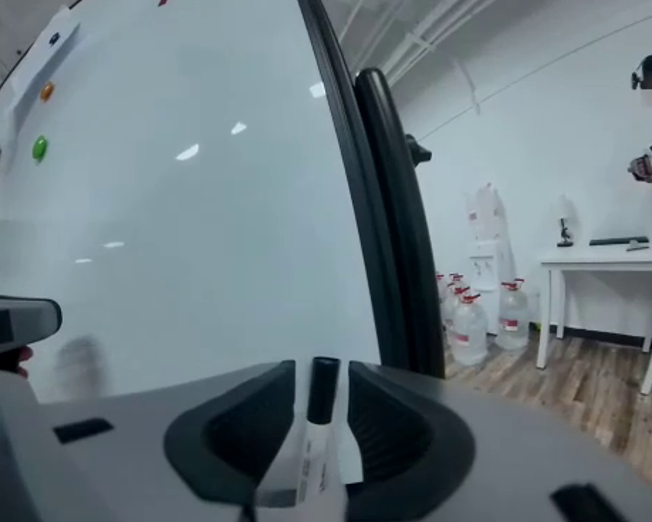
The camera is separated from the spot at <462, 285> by 2.071 m.
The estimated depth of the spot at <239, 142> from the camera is 0.125 m.
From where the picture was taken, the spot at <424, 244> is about 0.121 m away.
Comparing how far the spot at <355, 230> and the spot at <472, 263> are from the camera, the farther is the spot at <472, 263>.
